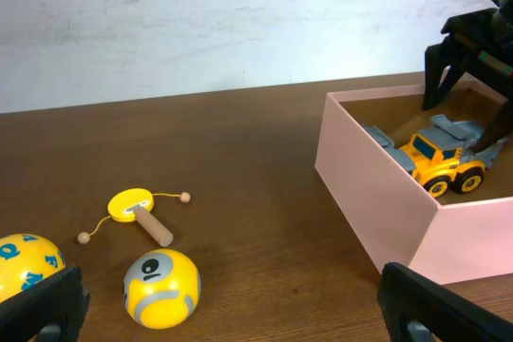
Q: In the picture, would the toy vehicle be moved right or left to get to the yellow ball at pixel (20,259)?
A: Left
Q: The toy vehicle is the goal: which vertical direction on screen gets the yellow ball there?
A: Up
